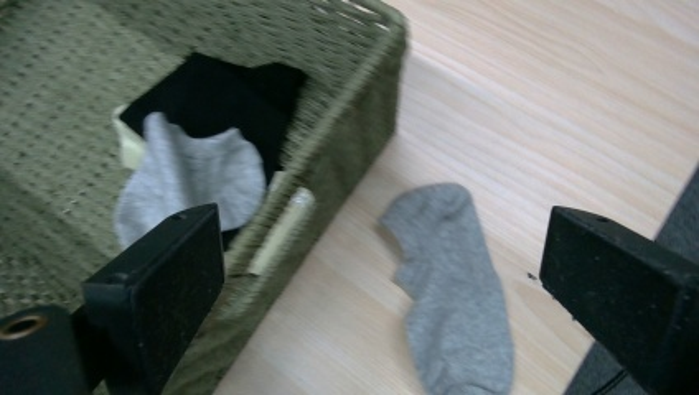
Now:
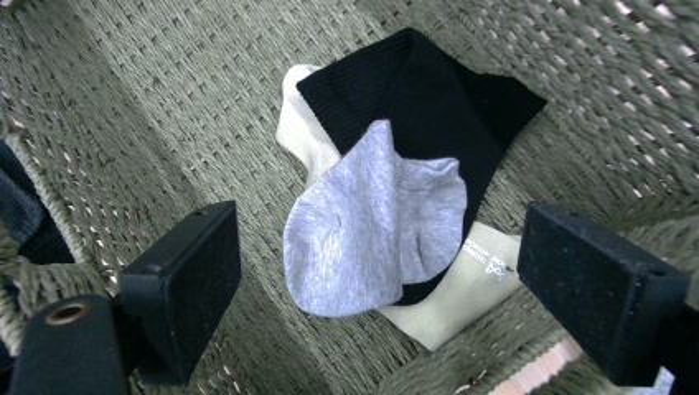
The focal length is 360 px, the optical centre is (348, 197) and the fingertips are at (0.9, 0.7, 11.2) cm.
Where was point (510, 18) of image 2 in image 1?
[264, 24]
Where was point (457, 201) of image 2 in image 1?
[251, 159]
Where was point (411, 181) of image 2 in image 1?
[202, 152]
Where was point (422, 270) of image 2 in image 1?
[239, 217]
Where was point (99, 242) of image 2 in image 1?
out of view
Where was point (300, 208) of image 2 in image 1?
[127, 198]
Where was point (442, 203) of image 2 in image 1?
[242, 164]
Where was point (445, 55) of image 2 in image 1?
[229, 64]
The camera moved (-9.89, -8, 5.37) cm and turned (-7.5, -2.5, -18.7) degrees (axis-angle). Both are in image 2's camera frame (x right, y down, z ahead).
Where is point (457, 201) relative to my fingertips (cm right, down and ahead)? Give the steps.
Same point in image 1: (251, 159)
Lens distortion: small
Without the rotation = (251, 159) rotated by (7.5, 2.5, 18.7) degrees = (290, 84)
Parallax in x = 290 - 457 = -167 px
Pixels from centre = 290 - 348 = -58 px
Depth = (focal length * move right - pixels from centre * move ahead) / parallax = (360 * (-9.89) - (-58) * 5.37) / (-167) = (-3560.4 - (-311.46)) / (-167) = -3248.94 / (-167) = 19.5 cm
Right of the camera = (x - centre x) * depth / focal length = (457 - 348) * 19.5 / 360 = 5.9 cm
Down from the camera = (y - centre y) * depth / focal length = (201 - 197) * 19.5 / 360 = 0.2 cm
Offset = (right, down, depth) - fingertips = (5.9, 0.2, 19.5) - (0.9, 0.7, 11.2) = (5.0, -0.5, 8.3) cm
Would the fingertips close on that exact spot? no
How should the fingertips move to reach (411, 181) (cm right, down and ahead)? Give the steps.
Same point in image 1: (202, 152)
Lens distortion: small
Without the rotation = (202, 152) rotated by (7.5, 2.5, 18.7) degrees = (245, 62)
Parallax in x = 245 - 411 = -166 px
Pixels from centre = 245 - 348 = -103 px
Depth = (focal length * move right - pixels from centre * move ahead) / parallax = (360 * (-9.89) - (-103) * 5.37) / (-166) = (-3560.4 - (-553.11)) / (-166) = -3007.29 / (-166) = 18.1 cm
Right of the camera = (x - centre x) * depth / focal length = (411 - 348) * 18.1 / 360 = 3.2 cm
Down from the camera = (y - centre y) * depth / focal length = (181 - 197) * 18.1 / 360 = -0.8 cm
Offset = (right, down, depth) - fingertips = (3.2, -0.8, 18.1) - (0.9, 0.7, 11.2) = (2.3, -1.5, 6.9) cm
Would the fingertips close on that exact spot? no
